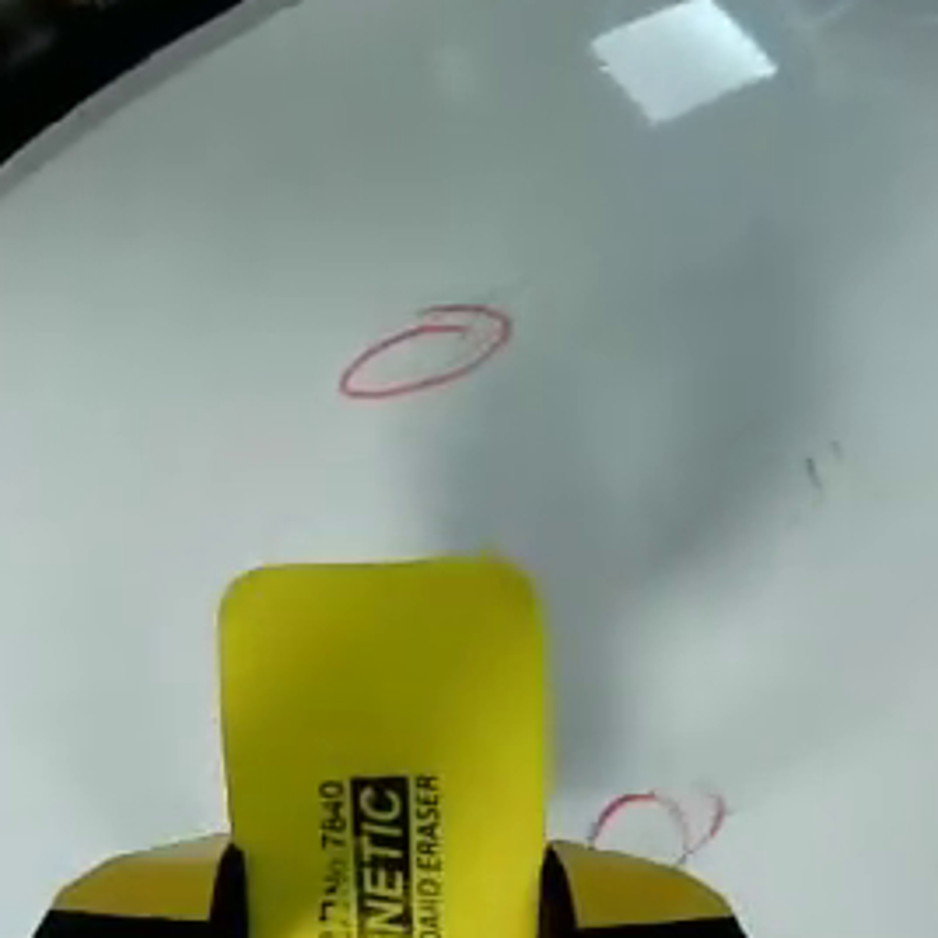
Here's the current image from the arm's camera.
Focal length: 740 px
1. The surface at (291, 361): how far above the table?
0 mm
